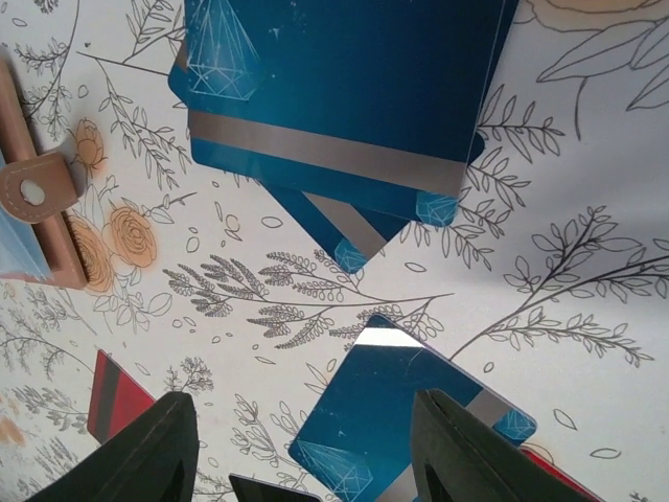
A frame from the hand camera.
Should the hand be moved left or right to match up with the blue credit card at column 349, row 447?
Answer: Right
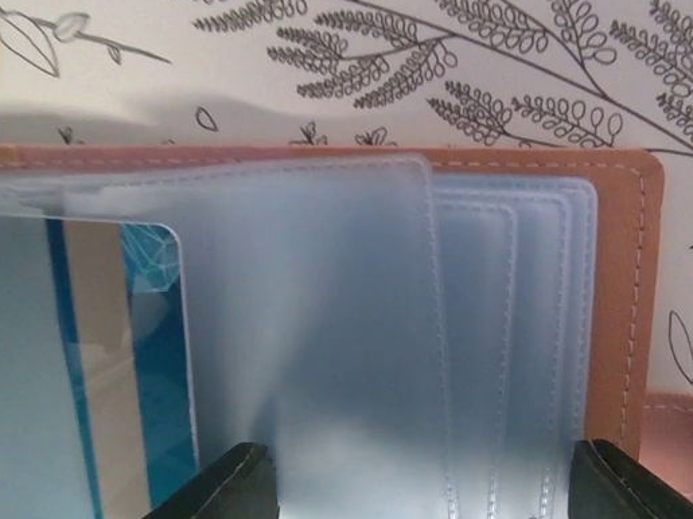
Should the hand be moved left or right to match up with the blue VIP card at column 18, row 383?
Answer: Left
